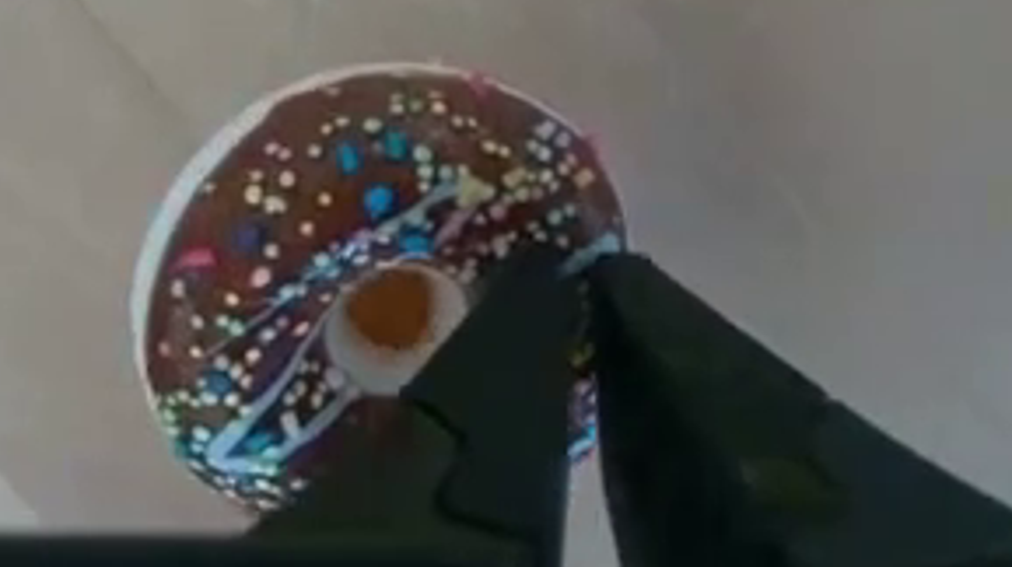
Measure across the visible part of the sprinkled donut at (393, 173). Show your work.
Actual span ≈ 4.6 cm
Edge pixels: (150, 394), (534, 102)
Span in the image = √((534 - 150)² + (394 - 102)²) = 482 px
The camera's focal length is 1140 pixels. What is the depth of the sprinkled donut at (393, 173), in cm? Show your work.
Distance from the camera = focal length · actual span / span in the image = 1140 · 4.6 / 482 = 10.9 cm
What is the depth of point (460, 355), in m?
0.08
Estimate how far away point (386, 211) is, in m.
0.11
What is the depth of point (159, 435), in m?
0.14
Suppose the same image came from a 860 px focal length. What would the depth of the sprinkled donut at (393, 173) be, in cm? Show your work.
Distance from the camera = focal length · actual span / span in the image = 860 · 4.6 / 482 = 8.2 cm
